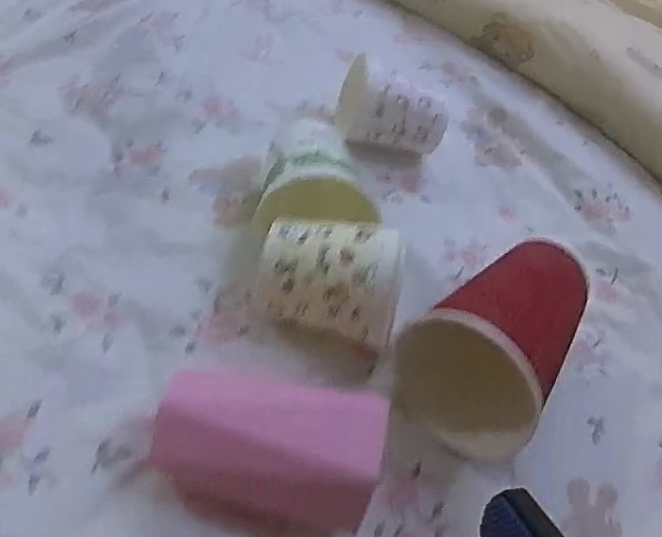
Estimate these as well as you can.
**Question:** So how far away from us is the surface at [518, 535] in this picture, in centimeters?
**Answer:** Roughly 10 centimeters from the viewpoint.

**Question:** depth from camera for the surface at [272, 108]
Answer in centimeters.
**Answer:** 45 centimeters or so.

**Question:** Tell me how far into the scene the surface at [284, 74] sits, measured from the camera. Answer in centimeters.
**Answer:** 48 centimeters, roughly.

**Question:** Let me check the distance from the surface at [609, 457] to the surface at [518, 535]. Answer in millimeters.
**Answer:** Somewhere around 273 millimeters.

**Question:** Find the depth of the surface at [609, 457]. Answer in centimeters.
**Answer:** Approximately 32 centimeters.

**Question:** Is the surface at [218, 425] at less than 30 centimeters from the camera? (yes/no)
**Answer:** Yes.

